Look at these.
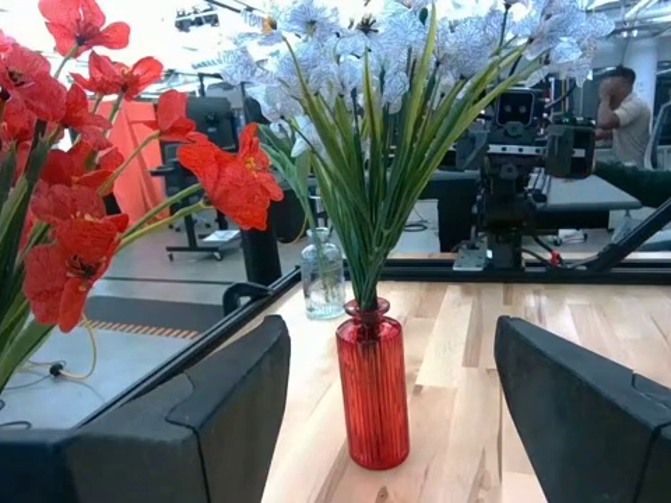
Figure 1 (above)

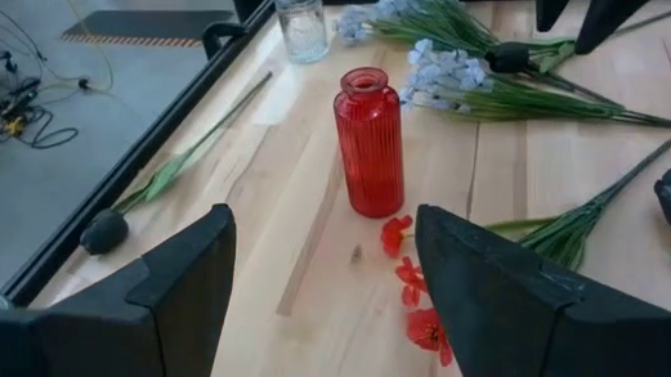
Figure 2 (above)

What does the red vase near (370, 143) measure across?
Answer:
47 mm
